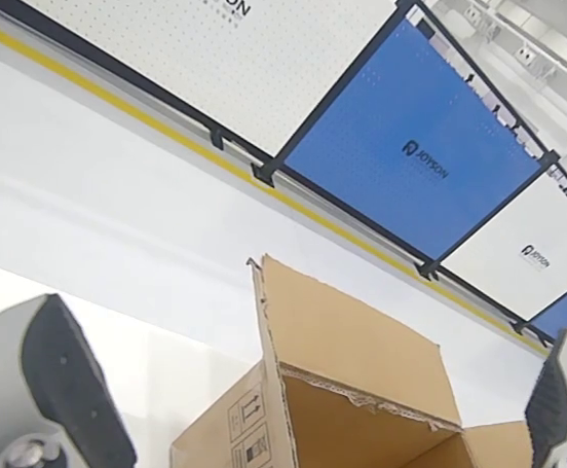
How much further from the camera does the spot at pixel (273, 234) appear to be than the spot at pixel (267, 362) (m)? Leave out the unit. 2.00
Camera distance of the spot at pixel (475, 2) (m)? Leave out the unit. 7.05
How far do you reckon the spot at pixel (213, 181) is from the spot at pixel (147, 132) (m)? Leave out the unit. 0.35
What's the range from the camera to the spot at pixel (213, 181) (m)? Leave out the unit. 2.36
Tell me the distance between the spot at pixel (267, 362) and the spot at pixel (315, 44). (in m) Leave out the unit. 2.24
